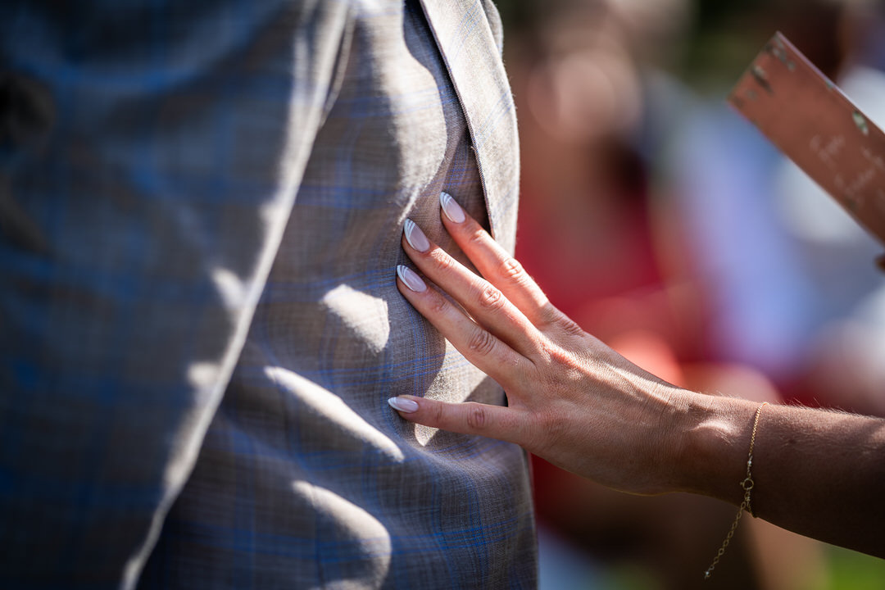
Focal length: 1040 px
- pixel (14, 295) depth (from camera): 39.6 cm
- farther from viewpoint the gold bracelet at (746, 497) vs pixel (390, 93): the gold bracelet at (746, 497)
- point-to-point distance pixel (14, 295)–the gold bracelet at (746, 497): 35.8 cm
